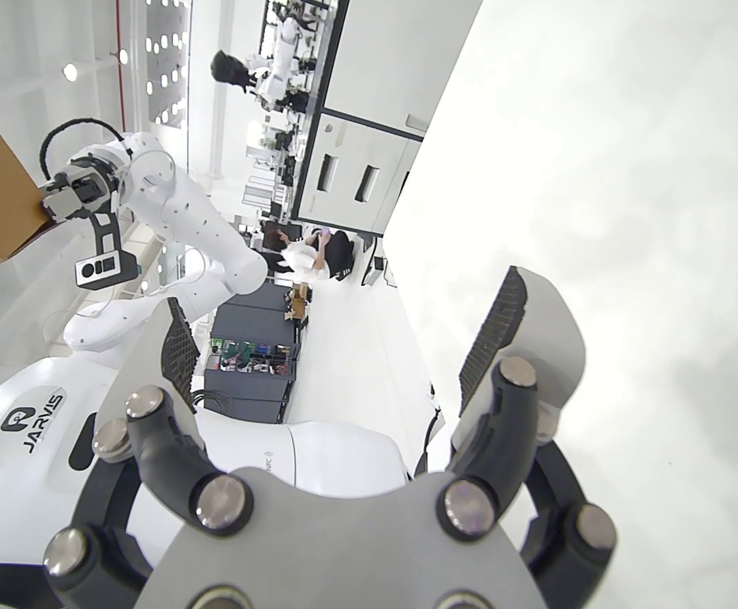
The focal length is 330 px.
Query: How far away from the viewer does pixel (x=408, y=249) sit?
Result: 2.3 ft.
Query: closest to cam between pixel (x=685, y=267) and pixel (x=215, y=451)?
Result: Pixel (x=685, y=267).
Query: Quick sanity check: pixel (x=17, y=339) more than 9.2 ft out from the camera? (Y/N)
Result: Y.
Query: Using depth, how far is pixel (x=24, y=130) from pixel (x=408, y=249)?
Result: 18.9 ft.
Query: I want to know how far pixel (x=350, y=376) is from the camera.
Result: 10.6 ft.
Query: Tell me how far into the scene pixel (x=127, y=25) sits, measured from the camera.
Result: 14.9 ft.
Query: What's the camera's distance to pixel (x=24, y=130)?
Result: 11.6 ft.
